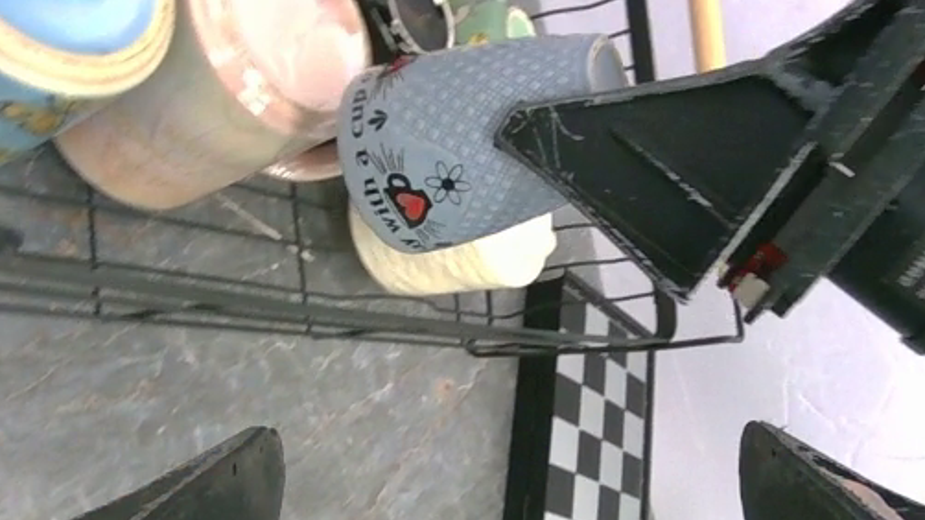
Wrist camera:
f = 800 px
Starting from the middle of the photo, should the arm slide left or right to avoid the pink-beige cup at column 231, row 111?
right
Would at least one of these be false in the camera view: 'the pink-beige cup is left of the gripper', 'the gripper is right of the pink-beige cup'?
no
